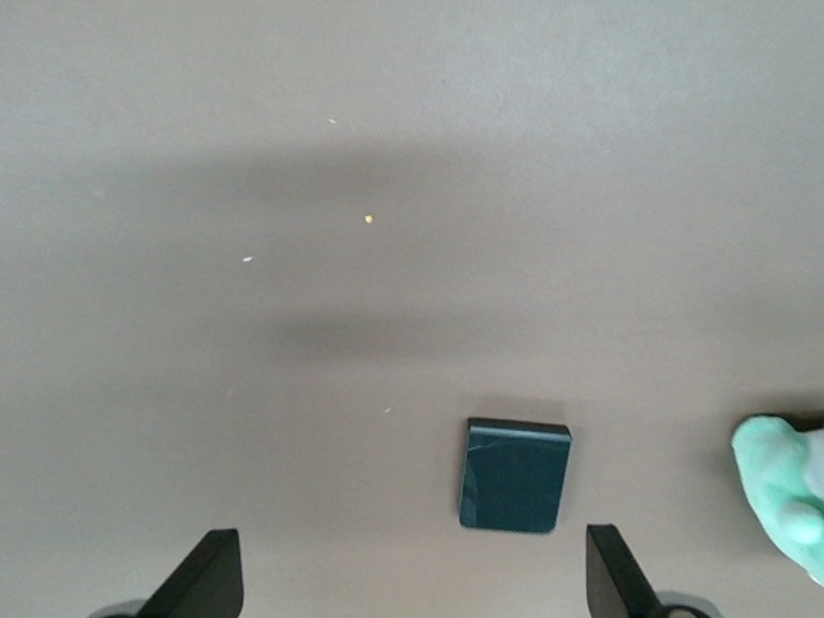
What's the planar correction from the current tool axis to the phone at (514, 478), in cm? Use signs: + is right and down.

+5.6, +7.6

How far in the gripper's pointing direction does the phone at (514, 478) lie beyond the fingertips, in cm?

23.6

